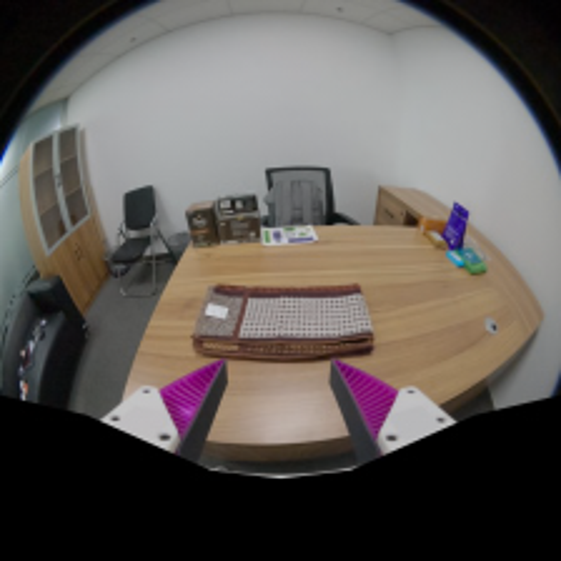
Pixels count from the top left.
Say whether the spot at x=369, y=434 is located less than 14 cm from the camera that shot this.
yes
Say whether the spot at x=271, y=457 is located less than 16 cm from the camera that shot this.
no
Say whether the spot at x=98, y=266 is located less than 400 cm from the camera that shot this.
yes
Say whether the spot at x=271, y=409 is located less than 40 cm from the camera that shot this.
yes
